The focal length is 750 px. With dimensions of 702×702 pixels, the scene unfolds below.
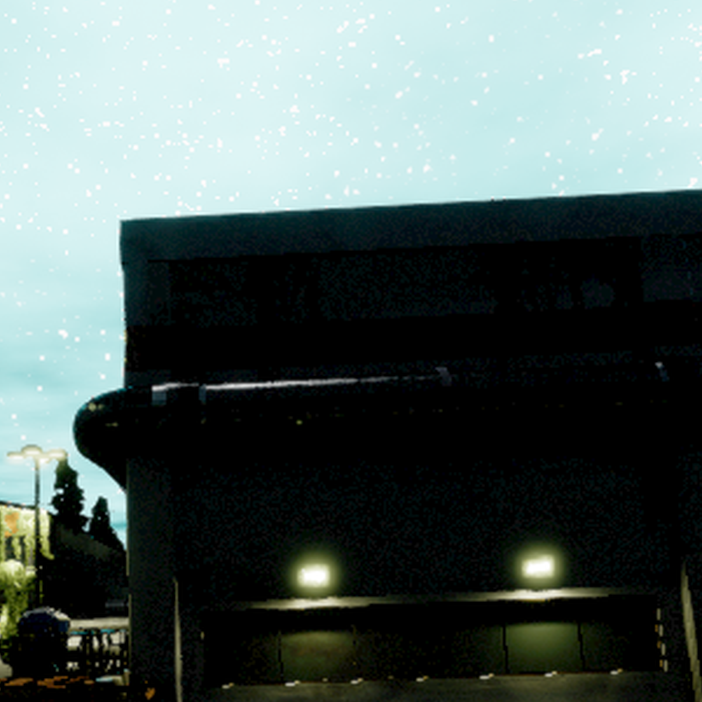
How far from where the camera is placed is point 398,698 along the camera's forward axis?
14.0m

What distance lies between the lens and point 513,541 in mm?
15439

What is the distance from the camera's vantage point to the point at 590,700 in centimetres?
1453

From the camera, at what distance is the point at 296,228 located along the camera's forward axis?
17.0 meters

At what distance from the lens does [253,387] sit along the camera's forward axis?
14.6 metres

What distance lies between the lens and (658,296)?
1746cm

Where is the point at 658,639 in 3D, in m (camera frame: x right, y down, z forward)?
(6.00, 5.83, 15.18)

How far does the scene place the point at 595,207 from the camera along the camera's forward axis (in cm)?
1796

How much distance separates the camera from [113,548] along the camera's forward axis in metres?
47.6

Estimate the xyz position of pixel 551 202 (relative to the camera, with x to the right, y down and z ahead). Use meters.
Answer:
(4.09, -2.94, 17.89)

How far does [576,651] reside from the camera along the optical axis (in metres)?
15.0

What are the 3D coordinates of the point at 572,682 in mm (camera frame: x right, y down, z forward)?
(4282, 6558, 14604)
